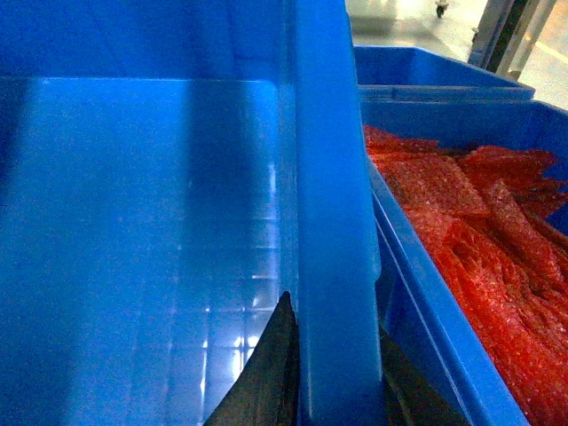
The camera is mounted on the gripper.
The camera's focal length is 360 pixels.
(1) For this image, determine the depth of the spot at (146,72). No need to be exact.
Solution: 28 cm
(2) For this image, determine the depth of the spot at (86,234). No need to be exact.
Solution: 24 cm
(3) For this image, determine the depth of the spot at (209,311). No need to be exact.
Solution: 22 cm
